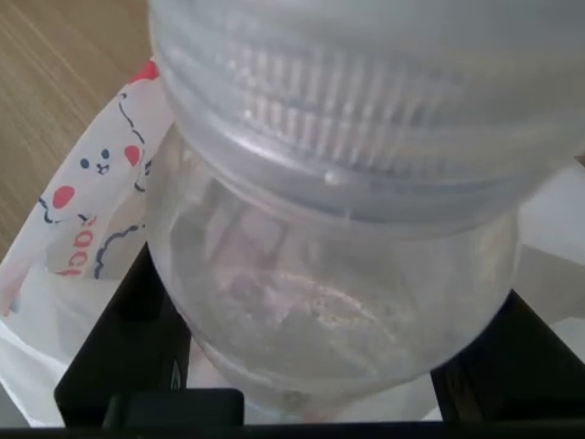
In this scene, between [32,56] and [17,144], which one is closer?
[17,144]

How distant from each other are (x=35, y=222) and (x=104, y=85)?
8.51 inches

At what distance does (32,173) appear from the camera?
0.916ft

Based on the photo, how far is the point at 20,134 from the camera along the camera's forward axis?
295 millimetres

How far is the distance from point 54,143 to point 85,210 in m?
0.16

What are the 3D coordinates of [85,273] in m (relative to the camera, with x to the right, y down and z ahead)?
(-0.099, 0.026, 0.184)

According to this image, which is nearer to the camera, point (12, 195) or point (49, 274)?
point (49, 274)

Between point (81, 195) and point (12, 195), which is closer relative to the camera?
point (81, 195)

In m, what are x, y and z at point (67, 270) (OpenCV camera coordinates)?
(-0.101, 0.023, 0.170)

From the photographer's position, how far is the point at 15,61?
333 mm

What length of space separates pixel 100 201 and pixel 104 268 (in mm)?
43

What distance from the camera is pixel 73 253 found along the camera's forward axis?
6.69 inches

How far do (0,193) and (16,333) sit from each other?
0.19 metres

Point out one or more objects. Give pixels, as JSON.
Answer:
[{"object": "clear bottle", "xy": [346, 281]}]

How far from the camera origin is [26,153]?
28.7 centimetres

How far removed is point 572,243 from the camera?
8.46 inches

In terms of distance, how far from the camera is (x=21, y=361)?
0.13 m

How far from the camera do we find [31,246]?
0.492 ft
